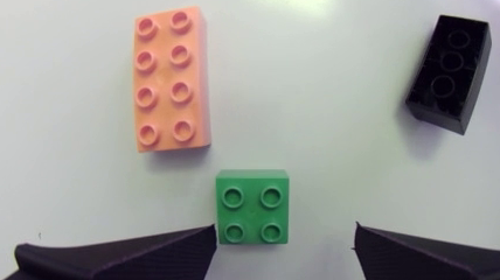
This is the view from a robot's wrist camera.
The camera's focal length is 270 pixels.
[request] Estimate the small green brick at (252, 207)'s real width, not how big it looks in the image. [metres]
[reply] 0.03 metres
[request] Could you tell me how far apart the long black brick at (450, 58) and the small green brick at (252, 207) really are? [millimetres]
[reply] 123 millimetres
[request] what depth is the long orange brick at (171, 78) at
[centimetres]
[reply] 10 centimetres
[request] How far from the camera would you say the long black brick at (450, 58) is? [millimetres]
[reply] 110 millimetres
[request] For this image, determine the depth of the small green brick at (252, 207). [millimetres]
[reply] 112 millimetres
